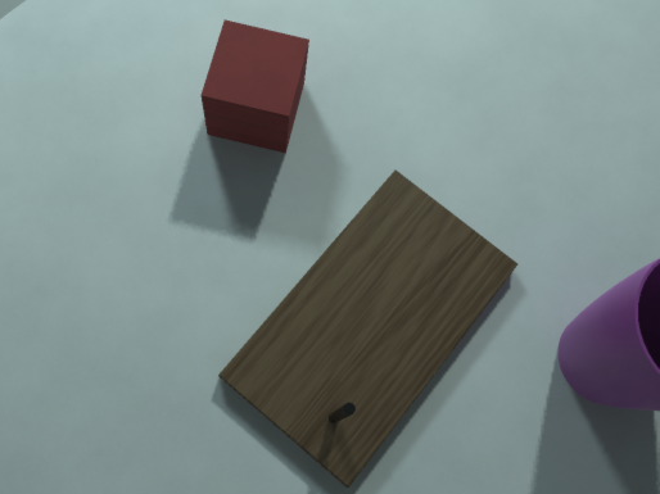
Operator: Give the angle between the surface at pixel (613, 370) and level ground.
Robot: Roughly 87 degrees
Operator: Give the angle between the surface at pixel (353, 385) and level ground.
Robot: Roughly 0 degrees
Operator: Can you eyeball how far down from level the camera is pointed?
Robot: Roughly 73 degrees
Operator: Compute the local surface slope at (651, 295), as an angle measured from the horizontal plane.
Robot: Roughly 84 degrees
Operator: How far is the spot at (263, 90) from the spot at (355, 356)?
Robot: Roughly 14.2 cm
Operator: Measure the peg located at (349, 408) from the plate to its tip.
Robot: Roughly 6.5 cm
